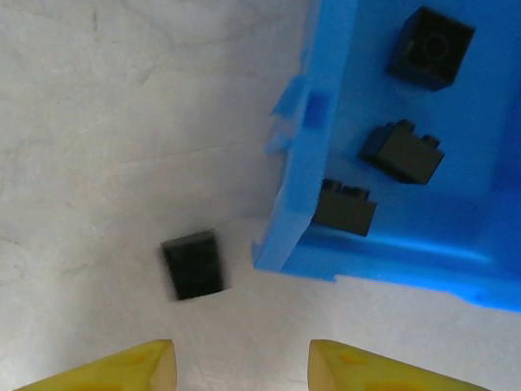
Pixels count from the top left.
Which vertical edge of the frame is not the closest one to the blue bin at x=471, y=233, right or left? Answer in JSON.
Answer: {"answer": "left"}
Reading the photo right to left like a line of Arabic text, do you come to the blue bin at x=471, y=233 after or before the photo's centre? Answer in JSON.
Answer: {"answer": "before"}
